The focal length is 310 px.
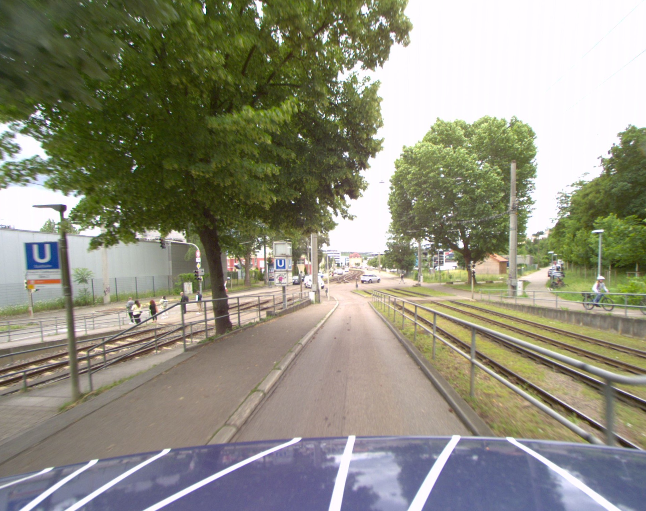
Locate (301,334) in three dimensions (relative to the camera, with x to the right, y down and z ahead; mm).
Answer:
(-587, 2343, 9015)

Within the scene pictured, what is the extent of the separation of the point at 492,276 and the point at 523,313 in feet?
128

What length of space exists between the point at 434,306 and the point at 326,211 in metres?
15.3

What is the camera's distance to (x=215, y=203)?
6653mm

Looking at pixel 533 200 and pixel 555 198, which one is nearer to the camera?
pixel 533 200

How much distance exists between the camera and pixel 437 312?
18.6m

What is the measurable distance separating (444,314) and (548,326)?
574cm

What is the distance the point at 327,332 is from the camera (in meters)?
10.1

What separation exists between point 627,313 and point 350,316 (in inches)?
490

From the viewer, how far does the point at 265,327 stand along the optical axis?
1071 centimetres

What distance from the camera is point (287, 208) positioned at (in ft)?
29.8

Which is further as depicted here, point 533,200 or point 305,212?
point 533,200

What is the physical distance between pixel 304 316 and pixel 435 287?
30904 millimetres

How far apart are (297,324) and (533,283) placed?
40.6 m

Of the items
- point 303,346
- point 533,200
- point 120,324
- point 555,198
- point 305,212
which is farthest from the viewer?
point 555,198

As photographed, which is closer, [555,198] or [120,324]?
[120,324]

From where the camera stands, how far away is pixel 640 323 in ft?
31.5

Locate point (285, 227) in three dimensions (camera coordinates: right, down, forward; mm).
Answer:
(-1166, -900, 10550)

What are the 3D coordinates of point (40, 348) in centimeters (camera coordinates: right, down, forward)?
(-1205, 406, 1429)

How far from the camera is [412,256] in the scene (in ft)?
237

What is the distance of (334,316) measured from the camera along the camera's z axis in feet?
49.4

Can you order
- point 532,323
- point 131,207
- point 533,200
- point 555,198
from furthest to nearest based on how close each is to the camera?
point 555,198 → point 533,200 → point 532,323 → point 131,207

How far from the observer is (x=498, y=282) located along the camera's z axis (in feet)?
136
